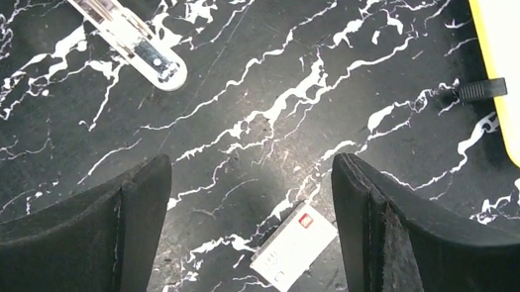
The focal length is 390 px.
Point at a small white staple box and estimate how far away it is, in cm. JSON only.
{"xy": [294, 246], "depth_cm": 26.3}
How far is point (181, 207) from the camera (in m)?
0.279
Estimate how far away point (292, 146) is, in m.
0.291
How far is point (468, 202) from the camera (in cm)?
29.5
